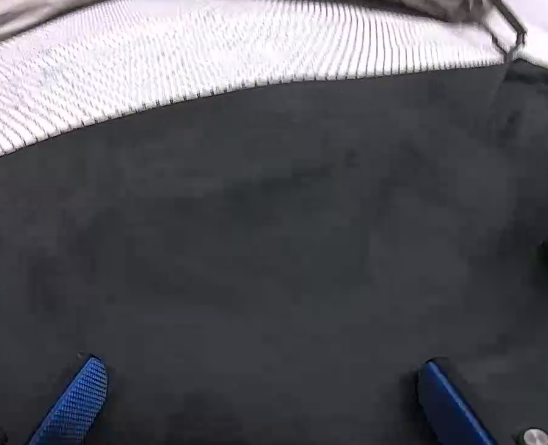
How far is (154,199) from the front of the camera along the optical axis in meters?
0.208

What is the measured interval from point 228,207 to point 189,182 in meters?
0.032

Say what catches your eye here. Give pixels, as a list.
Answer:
- white patterned mattress [150, 67]

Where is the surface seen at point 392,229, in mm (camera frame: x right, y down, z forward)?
(66, 3, 202)

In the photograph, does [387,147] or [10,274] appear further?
[387,147]

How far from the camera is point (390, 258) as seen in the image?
0.616ft

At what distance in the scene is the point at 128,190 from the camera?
0.696 ft

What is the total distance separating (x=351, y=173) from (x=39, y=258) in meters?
0.191

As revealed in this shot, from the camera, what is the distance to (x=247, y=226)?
0.649ft

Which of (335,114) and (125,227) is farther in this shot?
(335,114)

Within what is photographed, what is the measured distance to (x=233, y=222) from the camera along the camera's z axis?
0.199 meters

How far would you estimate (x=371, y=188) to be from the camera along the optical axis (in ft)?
0.736

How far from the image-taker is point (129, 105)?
0.995 feet

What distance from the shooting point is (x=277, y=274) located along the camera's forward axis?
17.8 cm

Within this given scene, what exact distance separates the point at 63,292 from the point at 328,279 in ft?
0.430

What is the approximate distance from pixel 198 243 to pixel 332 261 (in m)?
0.068

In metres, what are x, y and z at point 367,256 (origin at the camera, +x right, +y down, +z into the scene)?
(0.048, 0.017, 0.188)
